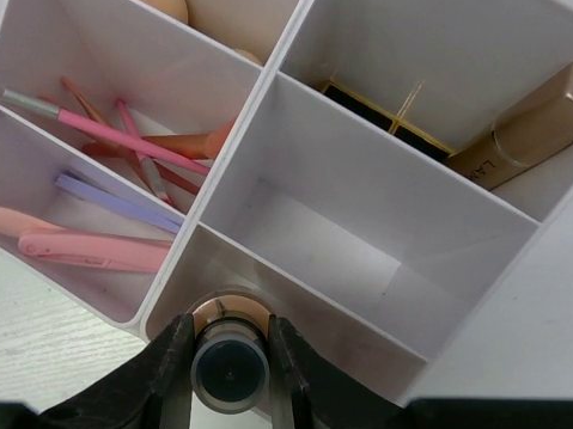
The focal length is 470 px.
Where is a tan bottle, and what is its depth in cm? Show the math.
Position in the image: (541, 124)
Edge pixels: (520, 101), (557, 152)
Apparent size = sqrt((557 - 520)**2 + (152 - 101)**2) = 63 px
Actual size ~ 2.0 cm
Depth = focal length * actual size / apparent size = 470 * 2.0 / 63 = 14.9 cm
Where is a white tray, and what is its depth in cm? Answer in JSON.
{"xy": [369, 244], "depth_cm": 24.9}
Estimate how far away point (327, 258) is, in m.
0.248
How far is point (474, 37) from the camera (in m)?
0.150
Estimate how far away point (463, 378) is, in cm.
24.2
